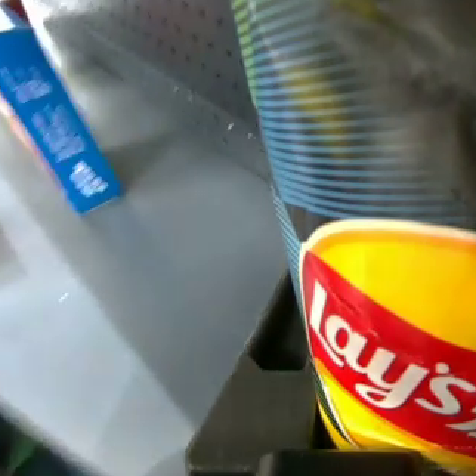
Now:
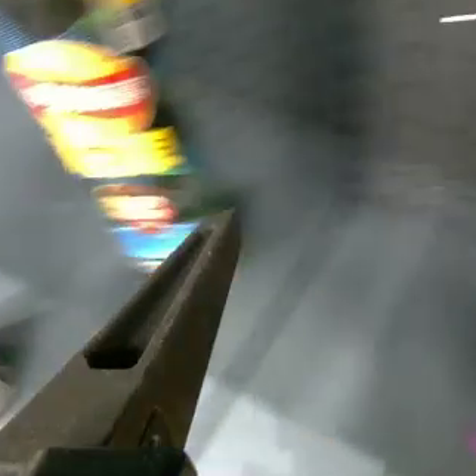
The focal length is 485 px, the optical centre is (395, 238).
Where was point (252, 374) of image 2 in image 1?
out of view
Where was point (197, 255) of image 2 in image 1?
on the gripper
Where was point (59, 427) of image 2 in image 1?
on the gripper
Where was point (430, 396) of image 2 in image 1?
out of view
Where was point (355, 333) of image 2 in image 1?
out of view
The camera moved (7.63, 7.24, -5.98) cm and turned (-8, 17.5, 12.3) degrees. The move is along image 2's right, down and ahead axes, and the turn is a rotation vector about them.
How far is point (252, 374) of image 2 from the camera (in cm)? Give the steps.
Same point in image 1: out of view, so can't triangulate
Depth by eye ~ 30.8 cm
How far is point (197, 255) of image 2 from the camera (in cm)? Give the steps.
Same point in image 1: it moves with the camera, so can't triangulate
Depth by eye ~ 10.1 cm
